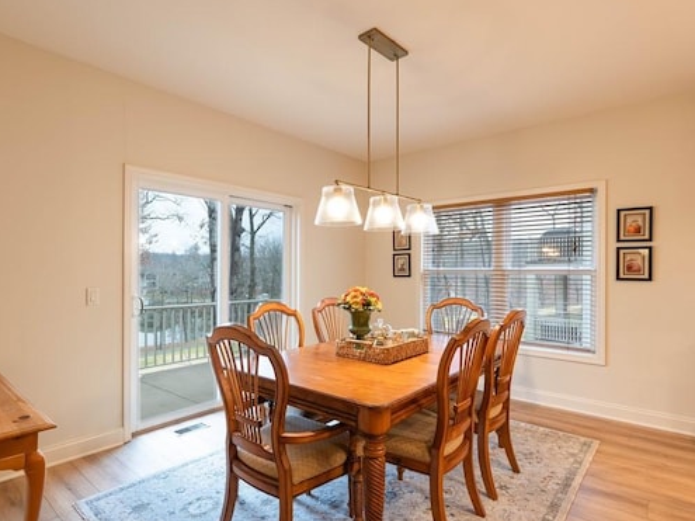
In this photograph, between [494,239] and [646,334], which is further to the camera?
[494,239]

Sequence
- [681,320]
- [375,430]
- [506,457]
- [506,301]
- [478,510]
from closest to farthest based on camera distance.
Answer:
[375,430] → [478,510] → [506,457] → [681,320] → [506,301]

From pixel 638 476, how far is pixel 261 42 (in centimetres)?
348

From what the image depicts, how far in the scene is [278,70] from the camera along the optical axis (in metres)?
2.89

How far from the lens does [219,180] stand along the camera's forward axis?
3.56 m

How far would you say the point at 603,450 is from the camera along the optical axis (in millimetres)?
2983

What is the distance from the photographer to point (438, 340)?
3081mm

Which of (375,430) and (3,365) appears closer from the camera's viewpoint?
(375,430)

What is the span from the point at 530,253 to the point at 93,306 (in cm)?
374

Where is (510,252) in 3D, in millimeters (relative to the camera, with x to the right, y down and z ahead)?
(1586, -78, 4211)

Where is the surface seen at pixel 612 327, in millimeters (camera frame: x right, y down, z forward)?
(2201, 566, 3611)

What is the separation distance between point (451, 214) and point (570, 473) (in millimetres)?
2680

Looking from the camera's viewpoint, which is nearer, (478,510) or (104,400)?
(478,510)

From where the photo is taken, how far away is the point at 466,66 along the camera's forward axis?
9.43 ft

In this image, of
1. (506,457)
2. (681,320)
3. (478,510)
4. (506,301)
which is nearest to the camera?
(478,510)

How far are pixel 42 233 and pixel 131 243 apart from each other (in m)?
0.55

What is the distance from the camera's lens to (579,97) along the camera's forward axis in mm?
3404

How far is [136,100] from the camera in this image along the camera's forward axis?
3.01m

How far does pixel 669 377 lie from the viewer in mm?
3366

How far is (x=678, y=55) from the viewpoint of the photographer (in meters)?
2.79

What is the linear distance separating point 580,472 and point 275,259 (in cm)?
298

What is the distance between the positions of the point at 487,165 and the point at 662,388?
7.85ft

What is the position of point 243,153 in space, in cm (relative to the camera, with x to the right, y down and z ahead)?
(-95, -97, 378)
